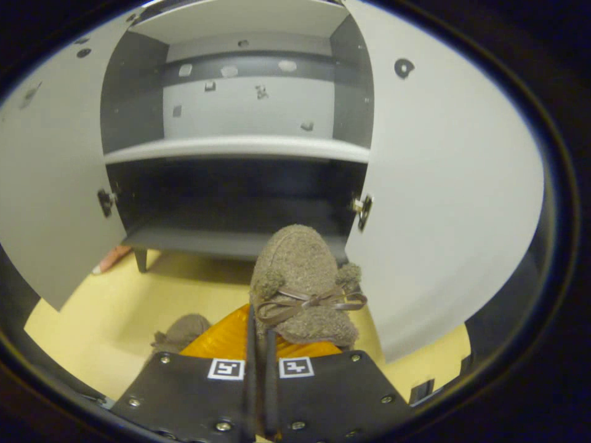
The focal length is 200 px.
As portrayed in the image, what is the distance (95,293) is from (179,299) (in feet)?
0.783

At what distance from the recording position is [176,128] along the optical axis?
438 mm

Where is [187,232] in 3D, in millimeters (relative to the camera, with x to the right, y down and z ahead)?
(-219, 26, 359)

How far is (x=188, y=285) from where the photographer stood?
367mm

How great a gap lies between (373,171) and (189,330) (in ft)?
1.278

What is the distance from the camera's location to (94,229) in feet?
0.691

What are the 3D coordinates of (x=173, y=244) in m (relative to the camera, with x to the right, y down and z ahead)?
(-0.227, 0.050, 0.319)

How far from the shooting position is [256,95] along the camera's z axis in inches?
16.80

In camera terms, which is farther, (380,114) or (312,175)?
(312,175)

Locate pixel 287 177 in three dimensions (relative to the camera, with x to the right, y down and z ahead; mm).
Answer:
(-20, -151, 586)

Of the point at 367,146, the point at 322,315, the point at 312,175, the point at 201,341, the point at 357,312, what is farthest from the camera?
the point at 312,175

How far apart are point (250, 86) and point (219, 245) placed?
47.2 cm

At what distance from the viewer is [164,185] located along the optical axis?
18.73 inches

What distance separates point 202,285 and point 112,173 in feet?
1.095

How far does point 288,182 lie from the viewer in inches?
23.35

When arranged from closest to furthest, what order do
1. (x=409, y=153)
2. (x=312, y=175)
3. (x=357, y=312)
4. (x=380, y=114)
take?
(x=409, y=153), (x=380, y=114), (x=357, y=312), (x=312, y=175)

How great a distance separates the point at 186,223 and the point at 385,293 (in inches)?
16.21

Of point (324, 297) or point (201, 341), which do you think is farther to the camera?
point (324, 297)

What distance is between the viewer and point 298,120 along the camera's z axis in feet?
1.573

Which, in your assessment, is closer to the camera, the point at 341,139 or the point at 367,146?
the point at 367,146

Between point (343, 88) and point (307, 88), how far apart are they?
0.355ft

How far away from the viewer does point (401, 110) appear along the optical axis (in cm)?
18.5

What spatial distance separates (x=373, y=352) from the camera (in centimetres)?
27.4
